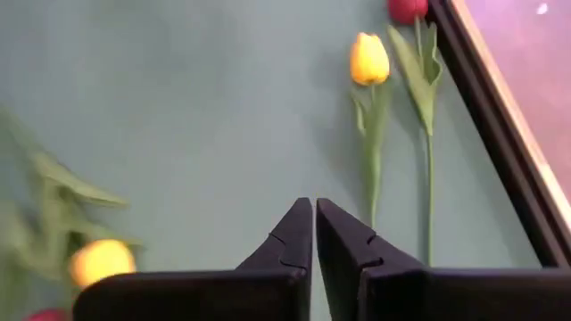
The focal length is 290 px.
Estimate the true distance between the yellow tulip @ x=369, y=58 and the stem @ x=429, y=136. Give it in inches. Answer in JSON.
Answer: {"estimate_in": 3.4}
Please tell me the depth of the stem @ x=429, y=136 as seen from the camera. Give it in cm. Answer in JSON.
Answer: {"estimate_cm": 25.2}
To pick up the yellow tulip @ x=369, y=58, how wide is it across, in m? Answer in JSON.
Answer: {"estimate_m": 0.033}
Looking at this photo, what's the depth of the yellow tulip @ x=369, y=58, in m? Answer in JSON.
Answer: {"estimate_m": 0.252}
